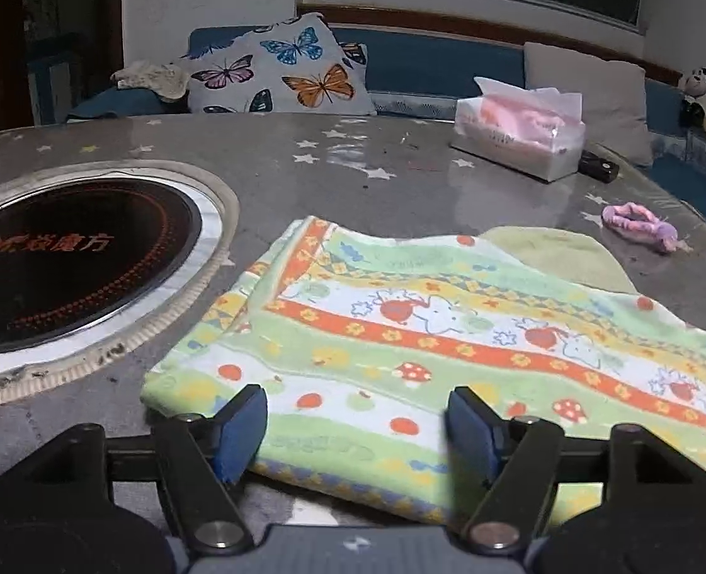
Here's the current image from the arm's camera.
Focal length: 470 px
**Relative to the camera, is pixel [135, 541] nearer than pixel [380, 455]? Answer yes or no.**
Yes.

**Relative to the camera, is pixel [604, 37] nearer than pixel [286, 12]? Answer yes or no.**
No.

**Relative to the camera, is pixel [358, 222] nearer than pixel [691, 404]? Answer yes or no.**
No.

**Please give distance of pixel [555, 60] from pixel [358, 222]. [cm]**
178.4 cm.

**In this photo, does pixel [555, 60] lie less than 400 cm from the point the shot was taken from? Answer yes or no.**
Yes.

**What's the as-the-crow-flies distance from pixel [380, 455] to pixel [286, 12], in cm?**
203.4 cm.

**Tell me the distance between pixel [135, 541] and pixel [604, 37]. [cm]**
302.8 cm.

